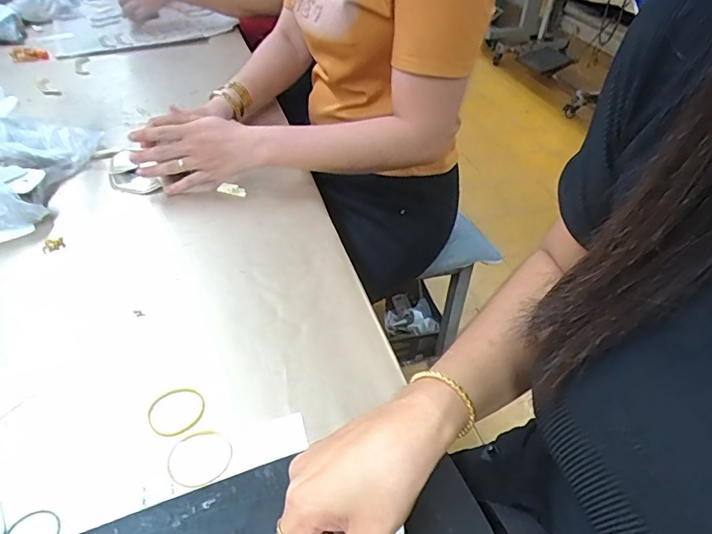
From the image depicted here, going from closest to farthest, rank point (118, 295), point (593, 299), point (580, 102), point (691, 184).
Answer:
point (691, 184), point (593, 299), point (118, 295), point (580, 102)

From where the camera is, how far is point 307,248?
571 millimetres

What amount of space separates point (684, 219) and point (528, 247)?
5.946 feet

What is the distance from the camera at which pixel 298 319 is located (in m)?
0.490

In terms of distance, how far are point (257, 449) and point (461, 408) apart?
0.589 feet

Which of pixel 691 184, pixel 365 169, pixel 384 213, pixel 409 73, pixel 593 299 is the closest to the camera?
pixel 691 184

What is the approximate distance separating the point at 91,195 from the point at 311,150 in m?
0.284

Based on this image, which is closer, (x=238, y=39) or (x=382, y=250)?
(x=382, y=250)

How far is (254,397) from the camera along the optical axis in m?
0.421

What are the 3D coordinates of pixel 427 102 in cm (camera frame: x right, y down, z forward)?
(8.7, -20.1, 60.3)

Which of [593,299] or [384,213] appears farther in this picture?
[384,213]

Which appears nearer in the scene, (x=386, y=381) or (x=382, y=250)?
(x=386, y=381)

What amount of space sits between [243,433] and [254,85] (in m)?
0.570

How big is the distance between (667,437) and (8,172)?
694 mm

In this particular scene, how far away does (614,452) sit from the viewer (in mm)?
213

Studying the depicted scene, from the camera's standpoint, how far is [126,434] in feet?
1.278

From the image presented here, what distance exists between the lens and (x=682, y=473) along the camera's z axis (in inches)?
7.52

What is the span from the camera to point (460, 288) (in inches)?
38.17

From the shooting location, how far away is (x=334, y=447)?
29.3 cm

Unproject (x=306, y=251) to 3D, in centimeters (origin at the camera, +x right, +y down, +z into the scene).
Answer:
(-5.7, -1.8, 56.7)

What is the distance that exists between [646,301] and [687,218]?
0.038 metres

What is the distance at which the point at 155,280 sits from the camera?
0.524 meters

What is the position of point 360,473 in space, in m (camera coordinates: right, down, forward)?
(0.003, 0.115, 0.275)
